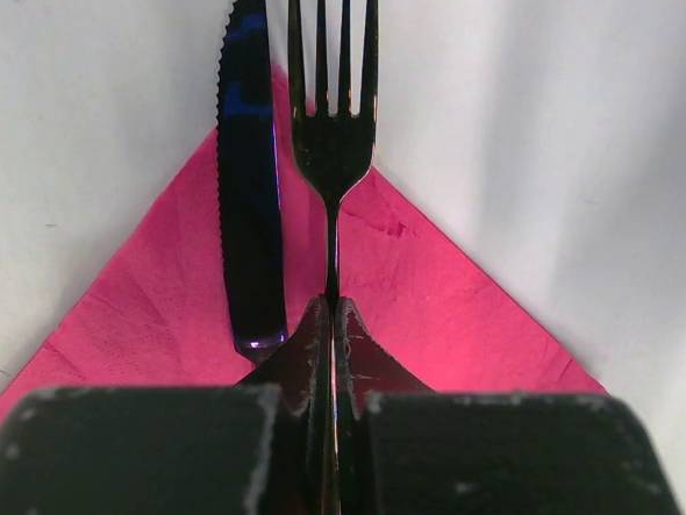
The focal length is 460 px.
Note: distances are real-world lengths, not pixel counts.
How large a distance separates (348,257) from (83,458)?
0.410 ft

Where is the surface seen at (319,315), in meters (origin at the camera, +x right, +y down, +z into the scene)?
(-0.007, 0.016, 0.124)

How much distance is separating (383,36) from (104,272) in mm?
110

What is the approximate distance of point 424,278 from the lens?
0.163 metres

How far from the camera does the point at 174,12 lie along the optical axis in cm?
11.9

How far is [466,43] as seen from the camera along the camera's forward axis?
0.138m

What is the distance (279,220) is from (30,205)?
7.2cm

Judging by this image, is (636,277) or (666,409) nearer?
(636,277)

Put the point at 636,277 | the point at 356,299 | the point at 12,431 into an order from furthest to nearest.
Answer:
the point at 636,277, the point at 356,299, the point at 12,431

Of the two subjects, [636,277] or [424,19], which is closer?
[424,19]

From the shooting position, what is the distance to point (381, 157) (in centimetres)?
14.6

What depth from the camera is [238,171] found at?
13.5 cm

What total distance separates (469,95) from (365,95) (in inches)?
1.54

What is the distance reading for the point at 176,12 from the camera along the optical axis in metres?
0.119

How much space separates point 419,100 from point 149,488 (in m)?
0.133

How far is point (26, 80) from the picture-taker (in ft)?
0.388

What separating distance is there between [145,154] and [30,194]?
3.5cm

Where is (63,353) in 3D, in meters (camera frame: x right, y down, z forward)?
(-0.091, 0.031, 0.146)

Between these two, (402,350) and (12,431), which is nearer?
(12,431)

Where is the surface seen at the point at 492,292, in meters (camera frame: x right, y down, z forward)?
(0.056, 0.013, 0.172)

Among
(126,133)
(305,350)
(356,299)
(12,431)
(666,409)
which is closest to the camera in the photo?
(12,431)

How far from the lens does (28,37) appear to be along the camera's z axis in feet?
0.377

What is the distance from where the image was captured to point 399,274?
0.528 feet
